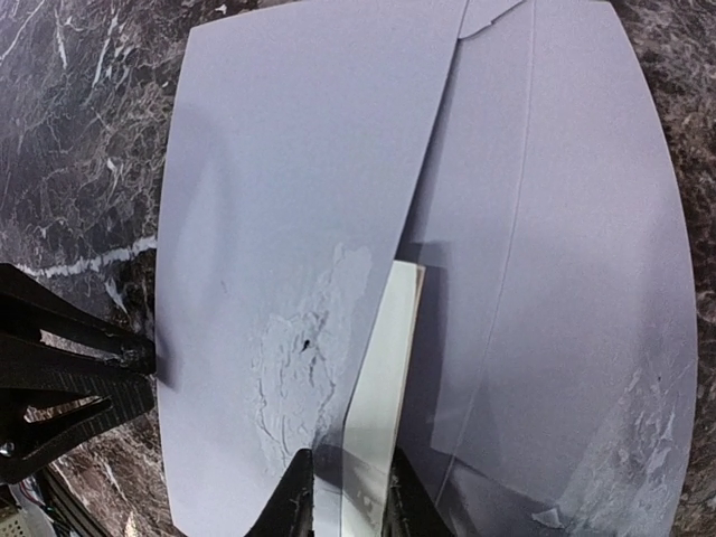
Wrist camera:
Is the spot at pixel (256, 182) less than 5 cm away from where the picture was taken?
No.

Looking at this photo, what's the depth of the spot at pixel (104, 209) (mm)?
Roughly 144 mm.

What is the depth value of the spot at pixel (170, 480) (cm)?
Roughly 14.1 cm.

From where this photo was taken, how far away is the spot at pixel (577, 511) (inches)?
Roughly 2.8 in.

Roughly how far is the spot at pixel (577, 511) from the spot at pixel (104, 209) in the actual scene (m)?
Roughly 0.200 m.

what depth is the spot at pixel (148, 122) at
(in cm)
Roughly 12.7 cm.

